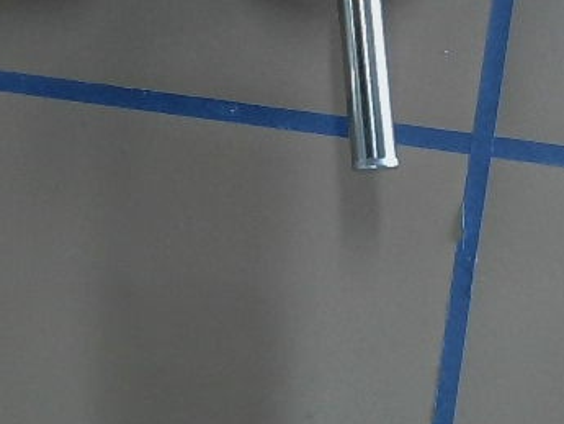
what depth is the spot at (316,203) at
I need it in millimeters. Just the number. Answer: 357
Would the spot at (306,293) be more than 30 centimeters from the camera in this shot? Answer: yes
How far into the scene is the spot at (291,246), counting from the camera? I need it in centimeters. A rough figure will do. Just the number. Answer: 36
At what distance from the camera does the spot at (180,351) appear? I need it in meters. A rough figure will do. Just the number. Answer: 0.37
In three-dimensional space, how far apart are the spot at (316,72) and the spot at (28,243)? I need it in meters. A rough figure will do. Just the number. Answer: 0.16
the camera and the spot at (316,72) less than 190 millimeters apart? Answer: no
